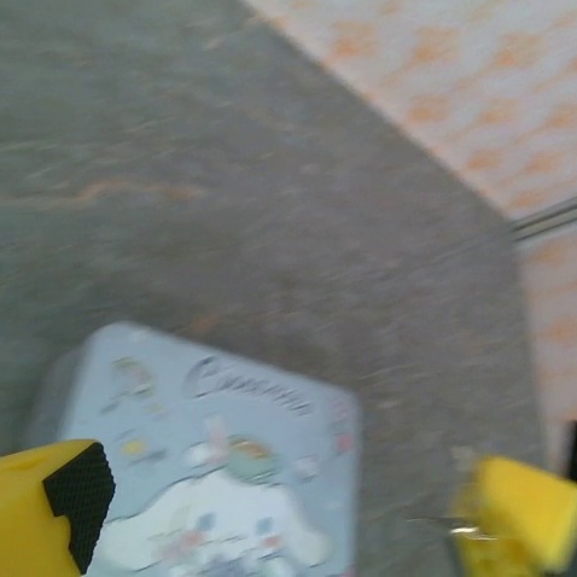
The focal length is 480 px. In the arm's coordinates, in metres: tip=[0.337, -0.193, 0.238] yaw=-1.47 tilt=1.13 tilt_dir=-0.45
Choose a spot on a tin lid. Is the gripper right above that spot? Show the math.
Tin lid: at (213, 482)
Spot straight below the gripper: (16, 488)
Gap right in the image ≈ 0.065 m
Gap up in the image ≈ 0.003 m
Image right, in the arm's axes = (cos(yaw), sin(yaw)) = (cos(-1.47), sin(-1.47)) = (0.101, -0.995)
Image up, in the arm's axes = (-sin(yaw), cos(yaw)) = (0.995, 0.101)
Move = gap right * image right + gap up * image up = 0.065 * (0.101, -0.995) + 0.003 * (0.995, 0.101) = (0.010, -0.064) m
Goal = tip + move = (0.337, -0.193) + (0.010, -0.064) = (0.347, -0.257) m
Length of the move = sqrt(0.010^2 + (-0.064)^2) = 0.065 m
Lined up (within 0.02 m)? 0.065 >= 0.02, so no
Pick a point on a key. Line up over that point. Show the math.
Key: at (464, 524)
Spot straight below the gripper: (16, 488)
Gap right in the image ≈ 0.112 m
Gap up in the image ≈ -0.015 m
Image right, in the arm's axes = (cos(yaw), sin(yaw)) = (cos(-1.47), sin(-1.47)) = (0.101, -0.995)
Image up, in the arm's axes = (-sin(yaw), cos(yaw)) = (0.995, 0.101)
Move = gap right * image right + gap up * image up = 0.112 * (0.101, -0.995) + (-0.015) * (0.995, 0.101) = (-0.004, -0.113) m
Goal = tip + move = (0.337, -0.193) + (-0.004, -0.113) = (0.333, -0.306) m
Length of the move = sqrt((-0.004)^2 + (-0.113)^2) = 0.113 m
Lined up before moving (within 0.02 m)? 0.113 >= 0.02, so no
